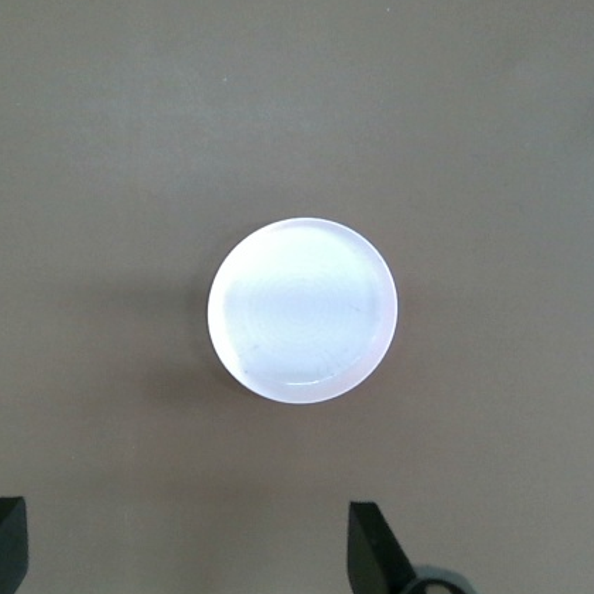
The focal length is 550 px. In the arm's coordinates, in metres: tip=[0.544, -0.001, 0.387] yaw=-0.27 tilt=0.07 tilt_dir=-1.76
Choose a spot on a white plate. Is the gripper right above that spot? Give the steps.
White plate: at (301, 294)
Going straight down, the gripper lands at: (211, 305)
Gap right in the picture ≈ 0.090 m
Gap up in the picture ≈ 0.008 m
Picture right, in the arm's axes = (cos(yaw), sin(yaw)) = (cos(-0.27), sin(-0.27)) = (0.964, -0.267)
Picture up, in the arm's axes = (-sin(yaw), cos(yaw)) = (0.267, 0.964)
Move = gap right · picture right + gap up · picture up = 0.090 · (0.964, -0.267) + 0.008 · (0.267, 0.964) = (0.089, -0.016) m
New position = tip + move = (0.544, -0.001) + (0.089, -0.016) = (0.633, -0.017) m
Length of the move = √(0.089² + (-0.016)²) = 0.090 m
Lined up (within 0.02 m)? 0.090 ≥ 0.02, so no
